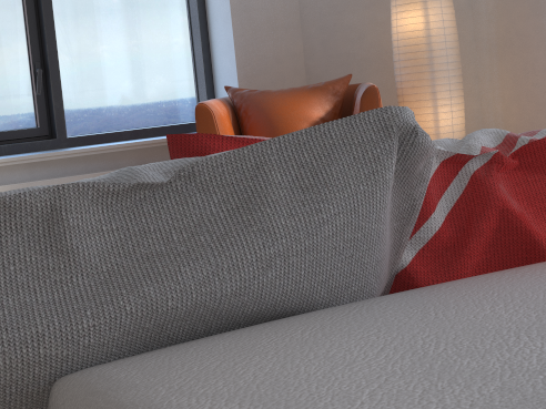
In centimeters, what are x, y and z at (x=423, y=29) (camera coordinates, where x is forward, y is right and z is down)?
(507, 77, -90)

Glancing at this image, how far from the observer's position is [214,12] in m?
5.78

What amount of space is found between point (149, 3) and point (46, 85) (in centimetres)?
82

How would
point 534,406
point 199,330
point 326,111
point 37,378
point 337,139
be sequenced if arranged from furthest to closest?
point 326,111 → point 337,139 → point 199,330 → point 37,378 → point 534,406

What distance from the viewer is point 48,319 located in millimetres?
549

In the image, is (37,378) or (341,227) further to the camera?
(341,227)

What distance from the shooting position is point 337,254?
0.64m

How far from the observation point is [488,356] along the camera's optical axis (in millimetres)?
466

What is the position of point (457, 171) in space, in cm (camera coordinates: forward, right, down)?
(79, 15, -3)

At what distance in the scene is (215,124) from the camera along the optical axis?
15.1ft

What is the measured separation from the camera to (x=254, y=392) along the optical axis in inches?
17.5

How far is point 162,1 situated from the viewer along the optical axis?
5878mm

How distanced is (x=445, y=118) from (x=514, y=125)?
0.45 metres

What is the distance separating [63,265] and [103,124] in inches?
208

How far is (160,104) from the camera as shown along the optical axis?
592 centimetres

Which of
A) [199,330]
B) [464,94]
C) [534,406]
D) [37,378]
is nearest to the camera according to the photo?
[534,406]

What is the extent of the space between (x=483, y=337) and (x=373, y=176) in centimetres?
18

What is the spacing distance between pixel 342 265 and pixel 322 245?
0.03 m

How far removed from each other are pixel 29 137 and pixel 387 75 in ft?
6.86

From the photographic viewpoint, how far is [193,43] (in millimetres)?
5985

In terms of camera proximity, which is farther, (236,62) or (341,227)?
(236,62)

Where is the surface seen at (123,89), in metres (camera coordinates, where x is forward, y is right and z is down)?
(5.81, -0.89, -0.69)

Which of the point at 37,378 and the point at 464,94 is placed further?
the point at 464,94
